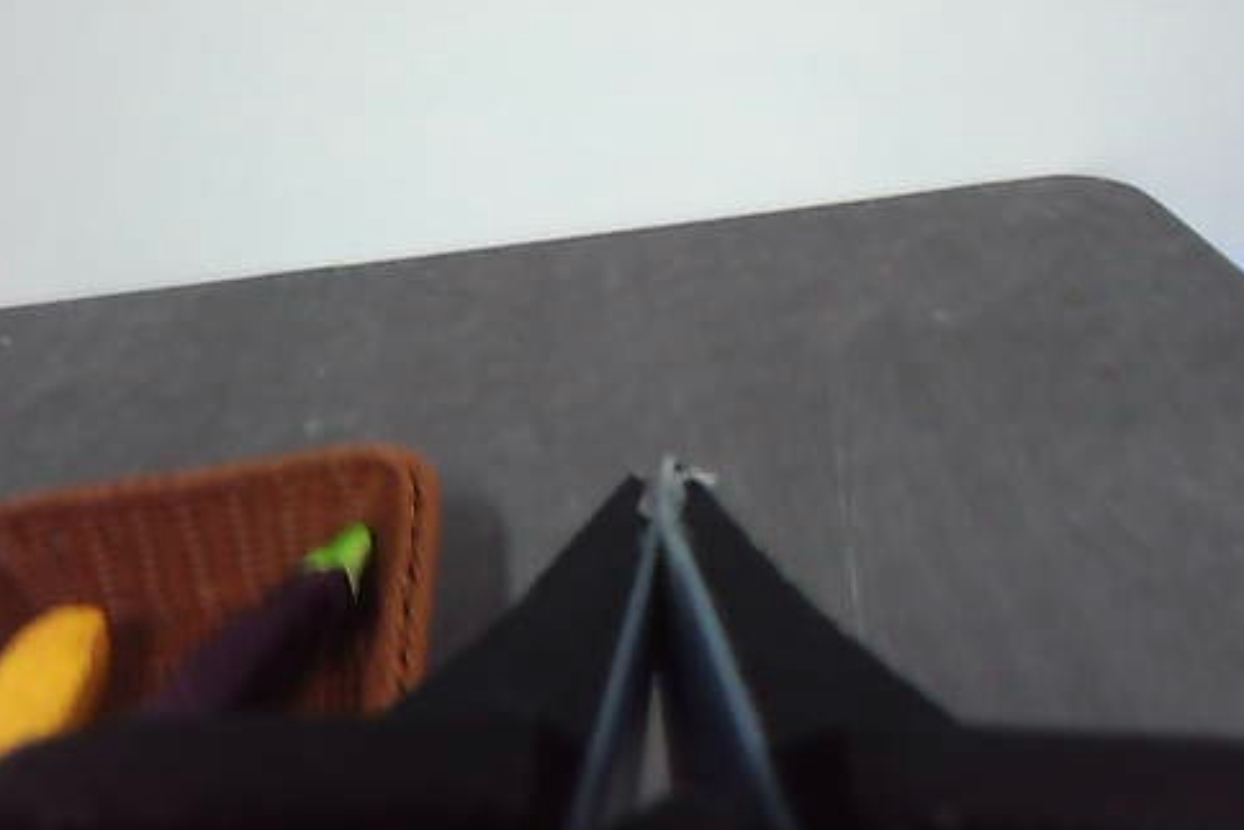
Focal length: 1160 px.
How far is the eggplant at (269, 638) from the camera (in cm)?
42.3
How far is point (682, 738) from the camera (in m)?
0.108
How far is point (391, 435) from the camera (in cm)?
59.6
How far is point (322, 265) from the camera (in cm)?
77.0
